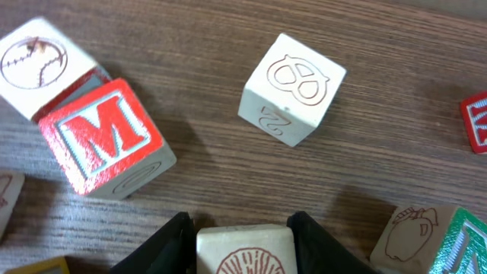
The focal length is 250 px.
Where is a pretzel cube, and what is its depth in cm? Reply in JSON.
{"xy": [293, 87], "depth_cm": 9.3}
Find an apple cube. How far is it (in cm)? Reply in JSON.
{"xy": [415, 231], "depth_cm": 9.4}
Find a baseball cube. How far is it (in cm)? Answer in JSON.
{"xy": [34, 64], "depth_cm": 8.6}
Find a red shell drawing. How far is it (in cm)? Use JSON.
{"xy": [245, 251], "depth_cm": 7.3}
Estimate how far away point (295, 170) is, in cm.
11.7
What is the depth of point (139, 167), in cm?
8.5
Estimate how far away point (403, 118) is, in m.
0.134
